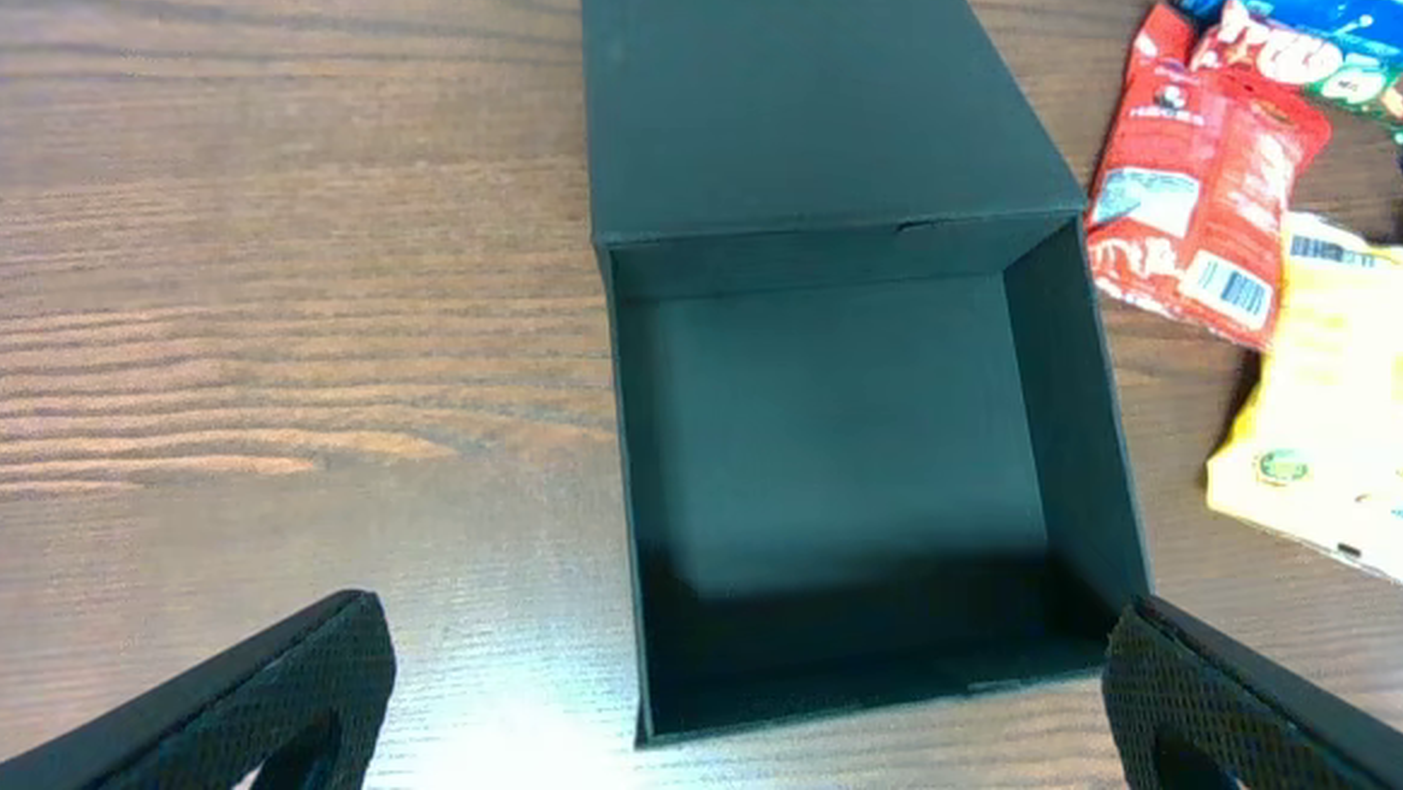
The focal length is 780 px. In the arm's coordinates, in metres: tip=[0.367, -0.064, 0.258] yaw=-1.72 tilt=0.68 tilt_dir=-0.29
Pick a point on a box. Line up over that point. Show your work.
Box: at (889, 545)
Spot straight below the gripper: (673, 556)
Error right in the picture ~ 0.100 m
Error up in the picture ~ 0.006 m
Picture right, in the arm's axes = (cos(yaw), sin(yaw)) = (cos(-1.72), sin(-1.72)) = (-0.149, -0.989)
Picture up, in the arm's axes = (-sin(yaw), cos(yaw)) = (0.989, -0.149)
Move = error right * picture right + error up * picture up = 0.100 * (-0.149, -0.989) + 0.006 * (0.989, -0.149) = (-0.009, -0.100) m
Goal = tip + move = (0.367, -0.064) + (-0.009, -0.100) = (0.358, -0.164) m
Distance to move = sqrt((-0.009)**2 + (-0.100)**2) = 0.100 m
Lined up already (within 0.02 m)? 0.100 >= 0.02, so no
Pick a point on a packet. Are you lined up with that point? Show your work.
Packet: at (1221, 136)
Spot straight below the gripper: (673, 556)
Error right in the picture ~ 0.267 m
Error up in the picture ~ 0.205 m
Picture right, in the arm's axes = (cos(yaw), sin(yaw)) = (cos(-1.72), sin(-1.72)) = (-0.149, -0.989)
Picture up, in the arm's axes = (-sin(yaw), cos(yaw)) = (0.989, -0.149)
Move = error right * picture right + error up * picture up = 0.267 * (-0.149, -0.989) + 0.205 * (0.989, -0.149) = (0.163, -0.295) m
Goal = tip + move = (0.367, -0.064) + (0.163, -0.295) = (0.530, -0.359) m
Distance to move = sqrt(0.163**2 + (-0.295)**2) = 0.337 m
Lined up (within 0.02 m)? 0.337 >= 0.02, so no
